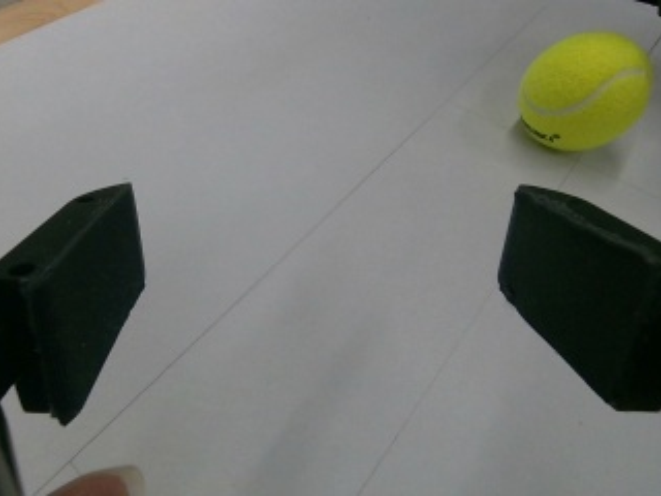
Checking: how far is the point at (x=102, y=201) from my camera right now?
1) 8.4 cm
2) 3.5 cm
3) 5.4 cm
1) 8.4 cm

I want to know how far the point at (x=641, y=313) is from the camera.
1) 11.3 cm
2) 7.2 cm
2) 7.2 cm

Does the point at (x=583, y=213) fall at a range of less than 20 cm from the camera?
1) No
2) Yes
2) Yes

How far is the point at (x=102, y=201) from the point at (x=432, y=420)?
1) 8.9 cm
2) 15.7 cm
2) 15.7 cm

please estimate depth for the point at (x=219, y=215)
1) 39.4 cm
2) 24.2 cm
2) 24.2 cm

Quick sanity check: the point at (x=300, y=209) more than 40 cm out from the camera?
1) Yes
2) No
2) No

